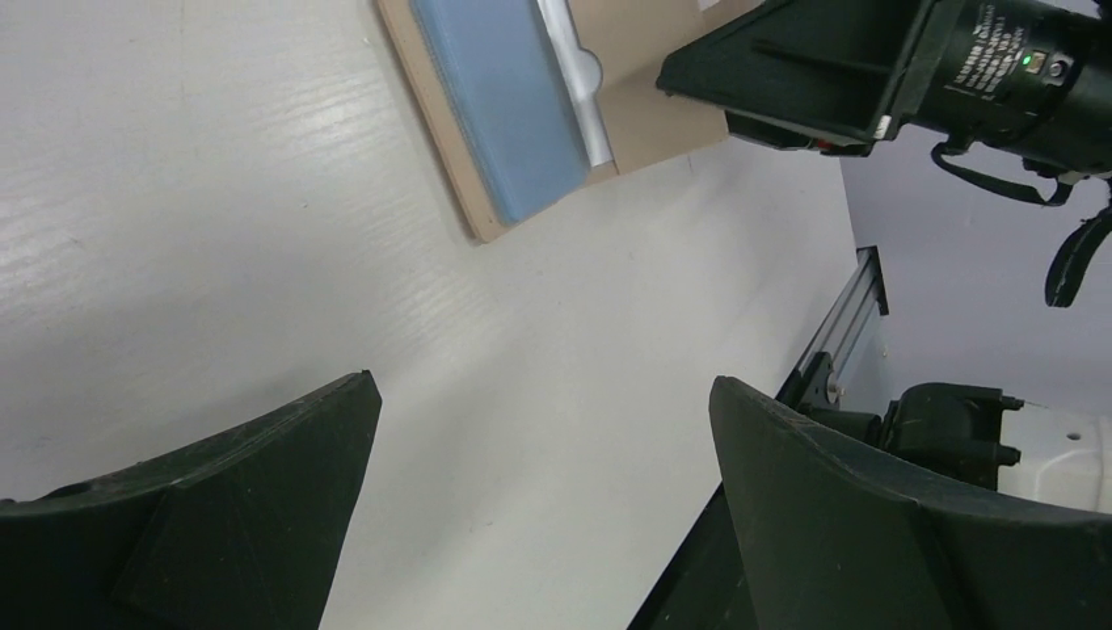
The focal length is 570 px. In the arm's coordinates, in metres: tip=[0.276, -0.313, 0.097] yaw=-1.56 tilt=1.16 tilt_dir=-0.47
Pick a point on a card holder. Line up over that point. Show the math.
Card holder: at (505, 118)
Spot straight below the gripper: (375, 375)
Error right in the picture ≈ 0.053 m
Error up in the picture ≈ 0.111 m
Picture right, in the arm's axes = (cos(yaw), sin(yaw)) = (cos(-1.56), sin(-1.56)) = (0.011, -1.000)
Picture up, in the arm's axes = (-sin(yaw), cos(yaw)) = (1.000, 0.011)
Move = error right × picture right + error up × picture up = 0.053 × (0.011, -1.000) + 0.111 × (1.000, 0.011) = (0.112, -0.052) m
New position = tip + move = (0.276, -0.313) + (0.112, -0.052) = (0.388, -0.365) m
Length of the move = √(0.112² + (-0.052)²) = 0.123 m
Already lined up (within 0.02 m)? 0.123 ≥ 0.02, so no
